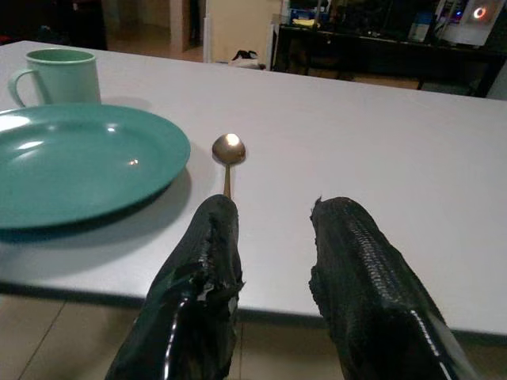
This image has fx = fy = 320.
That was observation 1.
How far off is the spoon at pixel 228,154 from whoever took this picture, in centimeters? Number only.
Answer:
37.4
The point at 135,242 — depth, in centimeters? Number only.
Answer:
25.5
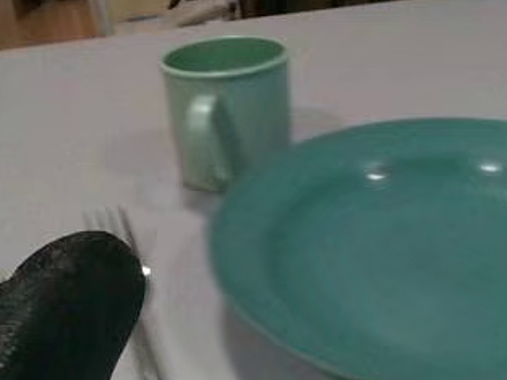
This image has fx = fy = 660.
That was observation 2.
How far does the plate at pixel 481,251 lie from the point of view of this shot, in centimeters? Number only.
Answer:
31.7
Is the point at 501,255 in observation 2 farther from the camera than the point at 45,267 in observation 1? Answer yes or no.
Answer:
Yes.
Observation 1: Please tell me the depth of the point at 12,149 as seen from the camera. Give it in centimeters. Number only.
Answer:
32.2
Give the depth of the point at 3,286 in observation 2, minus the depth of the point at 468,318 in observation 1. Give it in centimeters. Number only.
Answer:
-15.1
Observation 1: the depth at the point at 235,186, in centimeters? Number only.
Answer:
33.4
